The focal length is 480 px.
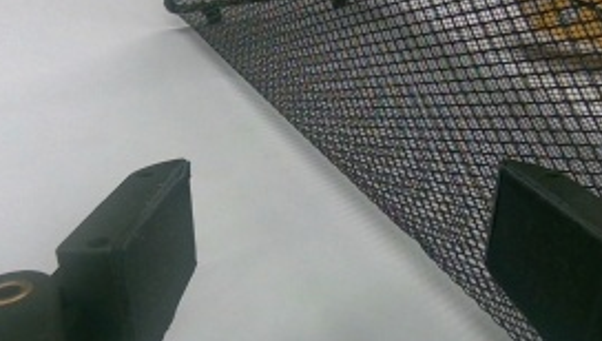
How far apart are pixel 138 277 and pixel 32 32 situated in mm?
259

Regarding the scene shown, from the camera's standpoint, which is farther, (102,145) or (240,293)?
(102,145)

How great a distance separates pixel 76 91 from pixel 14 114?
1.23 inches

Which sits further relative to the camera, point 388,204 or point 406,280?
point 388,204

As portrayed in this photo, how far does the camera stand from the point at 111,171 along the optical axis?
201 millimetres

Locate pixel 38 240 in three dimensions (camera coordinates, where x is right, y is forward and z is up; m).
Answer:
(-0.091, 0.167, -0.024)

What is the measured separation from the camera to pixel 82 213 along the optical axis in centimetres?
18.0

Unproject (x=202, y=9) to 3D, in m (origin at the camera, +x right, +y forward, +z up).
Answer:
(-0.061, 0.306, 0.099)

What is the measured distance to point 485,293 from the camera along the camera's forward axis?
0.177m

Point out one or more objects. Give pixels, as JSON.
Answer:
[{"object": "mesh basket", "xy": [527, 83]}]

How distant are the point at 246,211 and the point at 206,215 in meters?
0.016

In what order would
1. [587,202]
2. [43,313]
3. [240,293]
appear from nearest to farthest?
[43,313] → [587,202] → [240,293]

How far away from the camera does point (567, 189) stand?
3.60 inches

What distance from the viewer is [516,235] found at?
0.319 ft

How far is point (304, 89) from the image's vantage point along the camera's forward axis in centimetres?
27.5

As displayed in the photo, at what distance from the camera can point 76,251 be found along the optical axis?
72mm

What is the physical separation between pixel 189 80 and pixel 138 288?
204 mm

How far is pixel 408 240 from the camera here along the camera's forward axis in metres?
0.195
